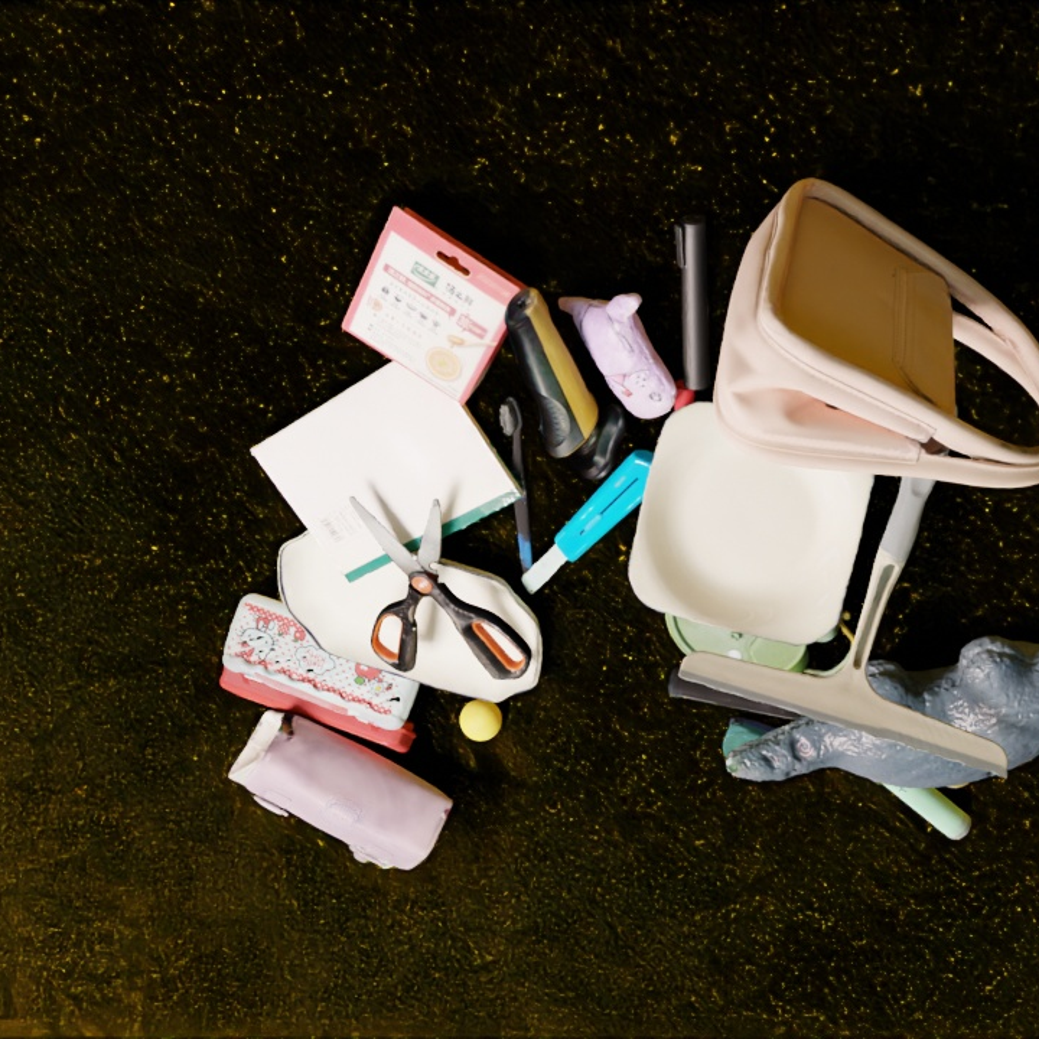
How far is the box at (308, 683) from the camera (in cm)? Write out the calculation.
Opposite edges: (226, 638), (411, 706)
Physical size across the line of sight ≈ 19.9 cm
Size in pixels = √((411 − 226)² + (706 − 638)²) = 197 px
Focal length ≈ 1320 px
Distance from the camera = focal length × physical size ÷ size in pixels = 1320 × 19.9 ÷ 197 = 133.3 cm
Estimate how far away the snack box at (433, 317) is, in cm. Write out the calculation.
Opposite edges: (369, 260), (501, 343)
Physical size across the line of sight ≈ 11.7 cm
Size in pixels = √((501 − 369)² + (343 − 260)²) = 156 px
Distance from the camera = focal length × physical size ÷ size in pixels = 1320 × 11.7 ÷ 156 = 99.0 cm
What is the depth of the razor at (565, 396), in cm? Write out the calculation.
Opposite edges: (506, 310), (613, 466)
Physical size across the line of sight ≈ 14.0 cm
Size in pixels = √((613 − 506)² + (466 − 310)²) = 189 px
Distance from the camera = focal length × physical size ÷ size in pixels = 1320 × 14.0 ÷ 189 = 97.8 cm
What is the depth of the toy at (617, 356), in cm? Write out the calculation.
Opposite edges: (577, 296), (654, 419)
Physical size across the line of sight ≈ 10.6 cm
Size in pixels = √((654 − 577)² + (419 − 296)²) = 145 px
Distance from the camera = focal length × physical size ÷ size in pixels = 1320 × 10.6 ÷ 145 = 96.5 cm
